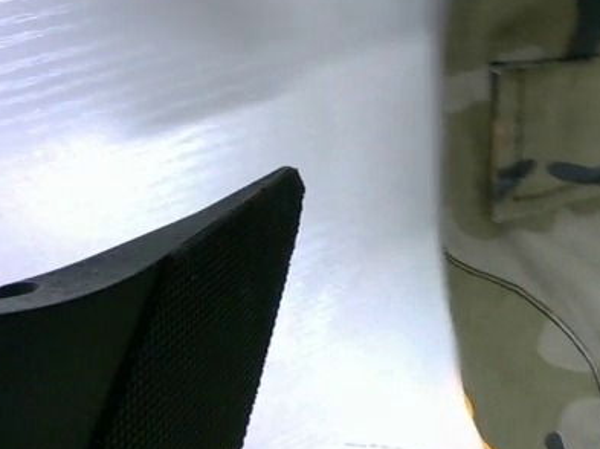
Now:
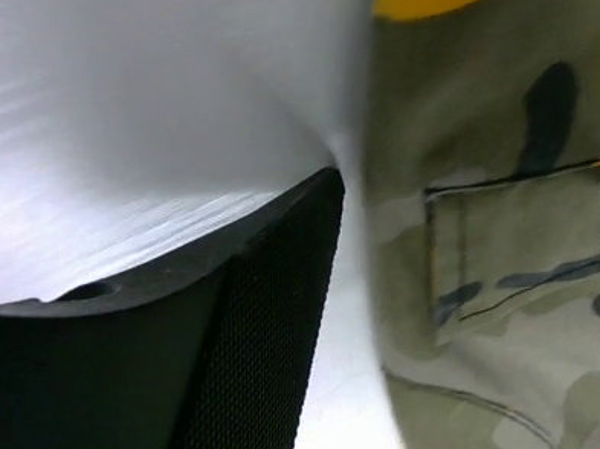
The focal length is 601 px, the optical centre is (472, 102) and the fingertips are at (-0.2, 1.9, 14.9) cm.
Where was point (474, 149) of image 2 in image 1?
[533, 29]
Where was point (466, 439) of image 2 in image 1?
[515, 338]
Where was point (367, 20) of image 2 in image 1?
out of view
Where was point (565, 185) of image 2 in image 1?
out of view
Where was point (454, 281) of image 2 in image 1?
[511, 154]
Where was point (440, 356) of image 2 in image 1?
[495, 238]
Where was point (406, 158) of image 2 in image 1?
[479, 32]
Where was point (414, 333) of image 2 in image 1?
[474, 206]
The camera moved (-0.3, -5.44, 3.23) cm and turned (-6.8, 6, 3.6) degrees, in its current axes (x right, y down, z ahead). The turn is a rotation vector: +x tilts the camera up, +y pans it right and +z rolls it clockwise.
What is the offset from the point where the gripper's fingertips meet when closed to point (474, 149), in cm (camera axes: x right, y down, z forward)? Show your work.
Match in image 1: (533, 29)
Lens distortion: small
With the camera's turn undone = (533, 29) rotated by (6.8, -6, -3.6) degrees = (463, -46)
Disparity in y = -46 - 149 = -195 px
Pixels from centre = -46 - 102 = -148 px
Depth = (focal length * move down - pixels from centre * move ahead) / disparity = (601 * (-5.44) - (-148) * 3.23) / (-195) = (-3269.44 - (-478.04)) / (-195) = -2791.4 / (-195) = 14.3 cm
Right of the camera = (x - centre x) * depth / focal length = (474 - 472) * 14.3 / 601 = 0.0 cm
Down from the camera = (y - centre y) * depth / focal length = (149 - 102) * 14.3 / 601 = 1.1 cm
Offset = (right, down, depth) - fingertips = (0.0, 1.1, 14.3) - (-0.2, 1.9, 14.9) = (0.2, -0.8, -0.6) cm
Is that point where the fingertips would close? yes
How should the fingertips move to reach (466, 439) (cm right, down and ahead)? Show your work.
Match in image 1: (515, 338)
Lens distortion: small
With the camera's turn undone = (515, 338) rotated by (6.8, -6, -3.6) degrees = (463, 257)
Disparity in y = 257 - 439 = -182 px
Pixels from centre = 257 - 102 = 155 px
Depth = (focal length * move down - pixels from centre * move ahead) / disparity = (601 * (-5.44) - 155 * 3.23) / (-182) = (-3269.44 - 500.65) / (-182) = -3770.09 / (-182) = 20.7 cm
Right of the camera = (x - centre x) * depth / focal length = (466 - 472) * 20.7 / 601 = -0.2 cm
Down from the camera = (y - centre y) * depth / focal length = (439 - 102) * 20.7 / 601 = 11.6 cm
Offset = (right, down, depth) - fingertips = (-0.2, 11.6, 20.7) - (-0.2, 1.9, 14.9) = (0.0, 9.7, 5.8) cm
Is that point where the fingertips would close? no
